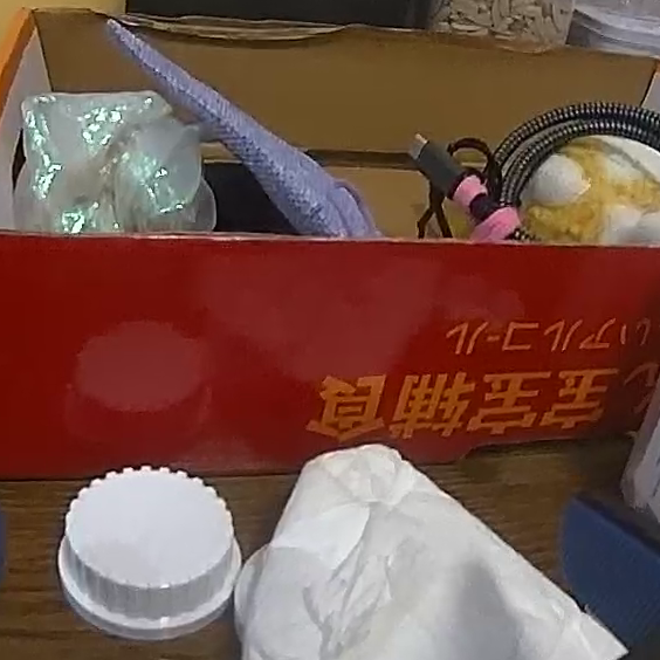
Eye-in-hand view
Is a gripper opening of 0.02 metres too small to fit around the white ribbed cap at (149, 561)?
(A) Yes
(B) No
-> (A)
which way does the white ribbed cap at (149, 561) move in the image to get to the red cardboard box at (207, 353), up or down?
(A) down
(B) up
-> (B)
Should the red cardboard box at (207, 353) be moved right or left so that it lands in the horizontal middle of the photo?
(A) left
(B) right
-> (B)
